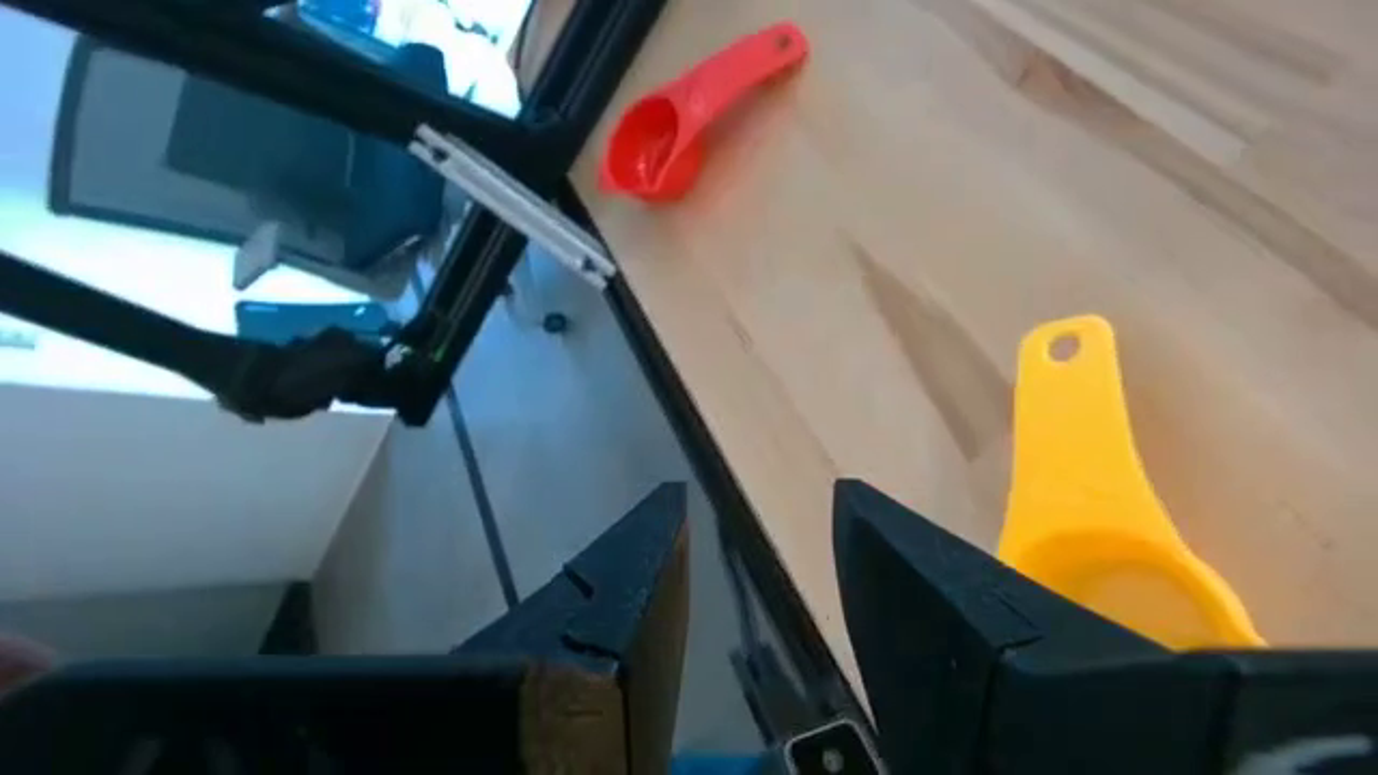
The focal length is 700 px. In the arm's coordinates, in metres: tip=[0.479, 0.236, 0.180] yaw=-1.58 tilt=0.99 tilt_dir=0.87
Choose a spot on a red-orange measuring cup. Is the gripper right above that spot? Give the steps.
Red-orange measuring cup: at (653, 160)
Where the gripper would land: (1108, 520)
Gap right in the picture: about -0.230 m
Gap up in the picture: about 0.214 m
Picture right, in the arm's axes = (cos(yaw), sin(yaw)) = (cos(-1.58), sin(-1.58)) = (-0.009, -1.000)
Picture up, in the arm's axes = (-sin(yaw), cos(yaw)) = (1.000, -0.009)
Move = gap right * picture right + gap up * picture up = -0.230 * (-0.009, -1.000) + 0.214 * (1.000, -0.009) = (0.216, 0.228) m
Goal = tip + move = (0.479, 0.236) + (0.216, 0.228) = (0.695, 0.464) m
Length of the move = sqrt(0.216^2 + 0.228^2) = 0.314 m
Lined up (within 0.02 m)? 0.314 >= 0.02, so no
